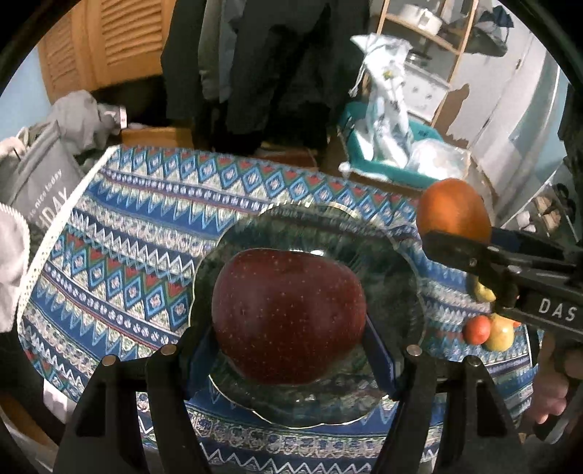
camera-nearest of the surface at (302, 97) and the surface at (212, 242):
the surface at (212, 242)
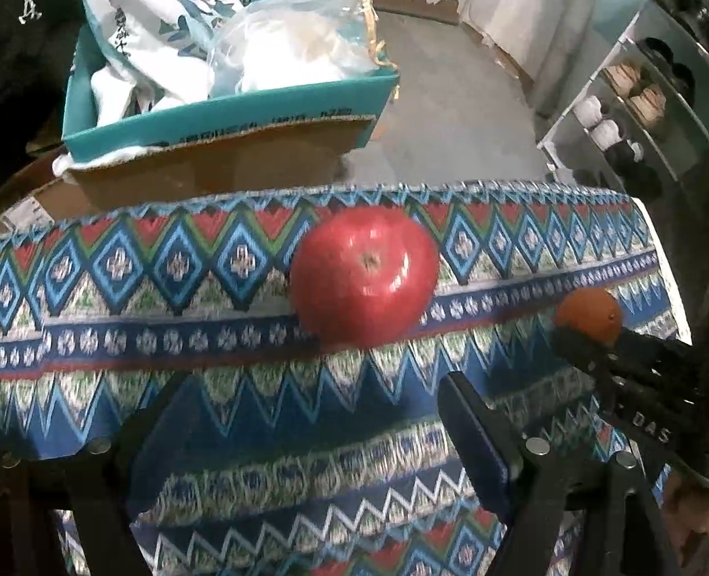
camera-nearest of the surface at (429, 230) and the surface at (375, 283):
the surface at (375, 283)
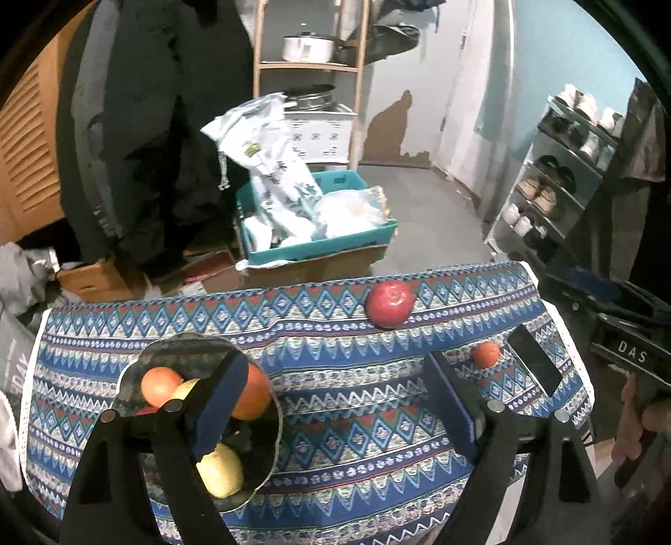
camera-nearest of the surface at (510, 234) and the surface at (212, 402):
the surface at (212, 402)
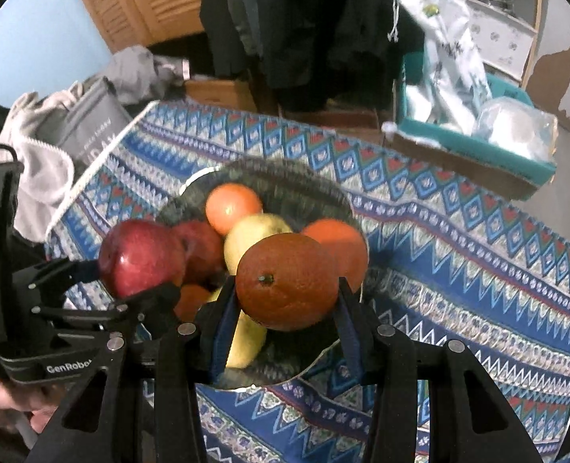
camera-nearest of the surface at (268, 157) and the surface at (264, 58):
the surface at (268, 157)
